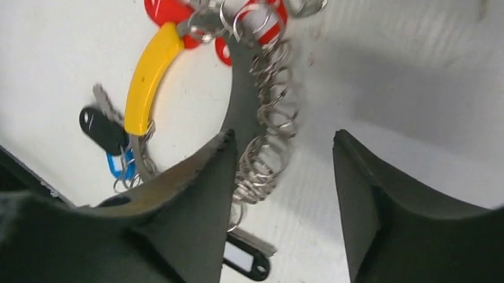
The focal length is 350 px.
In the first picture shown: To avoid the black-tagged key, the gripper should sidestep right.
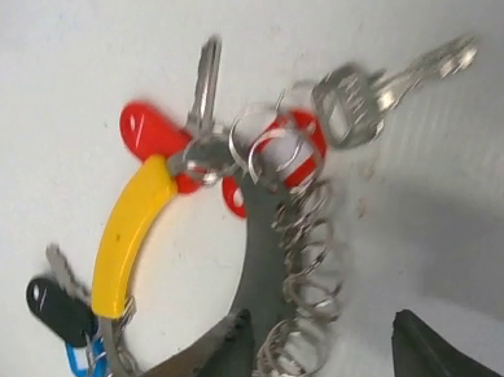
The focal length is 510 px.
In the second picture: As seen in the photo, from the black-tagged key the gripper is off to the right.
